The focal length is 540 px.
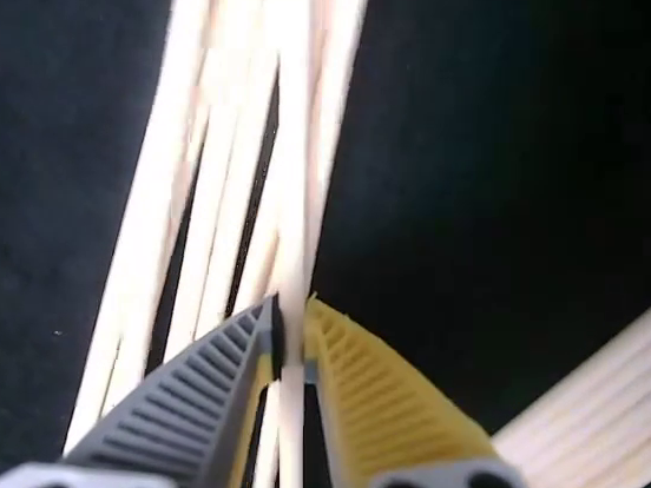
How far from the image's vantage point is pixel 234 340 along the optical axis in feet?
0.36

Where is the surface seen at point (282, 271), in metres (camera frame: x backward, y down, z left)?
(-0.116, 0.006, 0.009)

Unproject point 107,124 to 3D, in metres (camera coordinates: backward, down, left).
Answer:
(-0.105, -0.024, 0.043)

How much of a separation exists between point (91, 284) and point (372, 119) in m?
0.07

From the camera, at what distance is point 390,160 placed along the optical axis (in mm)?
110

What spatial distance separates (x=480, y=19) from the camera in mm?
101

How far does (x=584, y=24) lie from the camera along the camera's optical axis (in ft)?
0.34

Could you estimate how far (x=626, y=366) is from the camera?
12.9 centimetres

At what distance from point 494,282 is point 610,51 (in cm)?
5.1

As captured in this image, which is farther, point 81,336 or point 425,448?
point 81,336

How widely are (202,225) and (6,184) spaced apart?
1.59 inches

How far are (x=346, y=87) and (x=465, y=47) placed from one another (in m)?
0.02

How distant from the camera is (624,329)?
0.416 ft

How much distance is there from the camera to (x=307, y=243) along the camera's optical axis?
0.378ft

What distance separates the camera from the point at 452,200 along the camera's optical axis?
0.373ft

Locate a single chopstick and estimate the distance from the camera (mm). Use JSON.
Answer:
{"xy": [293, 179], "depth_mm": 110}

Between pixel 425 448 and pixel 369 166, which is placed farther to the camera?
pixel 369 166

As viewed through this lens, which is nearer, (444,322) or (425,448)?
(425,448)
